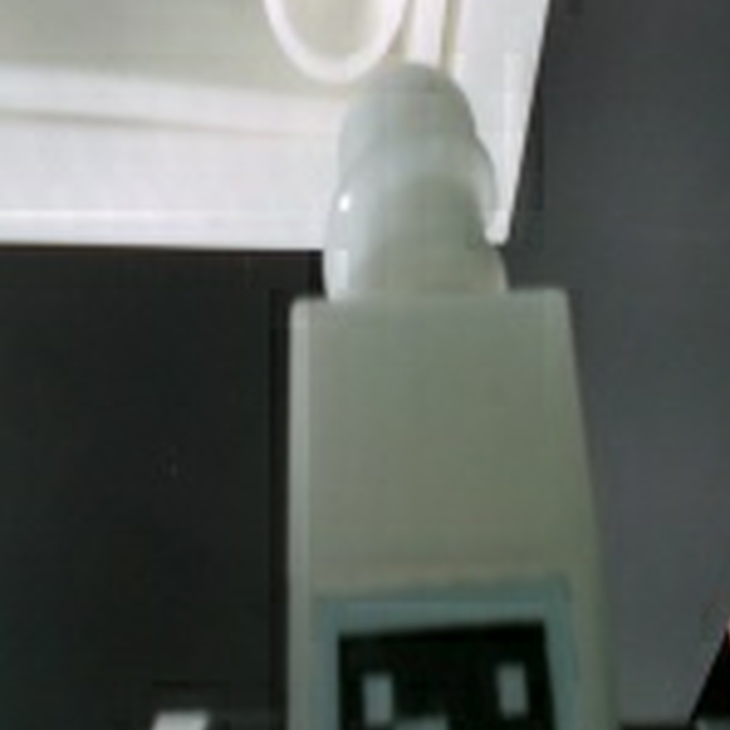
Let me know the depth of the spot at pixel (x=634, y=237).
Options: 44.8 centimetres | 24.3 centimetres
24.3 centimetres
How much distance lies between the spot at pixel (x=262, y=61) and the spot at pixel (x=134, y=320), point to point?
Options: 15.4 centimetres | 8.0 centimetres
8.0 centimetres
How far away does the spot at pixel (x=134, y=320) sit from the point where this was shot?
Options: 23.9 centimetres | 122.8 centimetres | 41.3 centimetres | 71.2 centimetres
23.9 centimetres
So how far away from us is the spot at pixel (x=208, y=462) in this picture?
Options: 15.1 centimetres | 47.7 centimetres | 8.5 centimetres | 26.8 centimetres
26.8 centimetres
What distance is the spot at pixel (x=649, y=693) from the camera at?
Options: 35.9 centimetres | 17.3 centimetres
35.9 centimetres
Roughly how far is the spot at pixel (x=649, y=693) from the spot at pixel (x=208, y=462) in the actual scene?
Options: 21.9 centimetres | 35.7 centimetres
21.9 centimetres
Please tell me the depth of the spot at pixel (x=208, y=71) as seen from the camera.
Options: 6.4 centimetres | 17.8 centimetres | 10.7 centimetres | 3.9 centimetres
17.8 centimetres
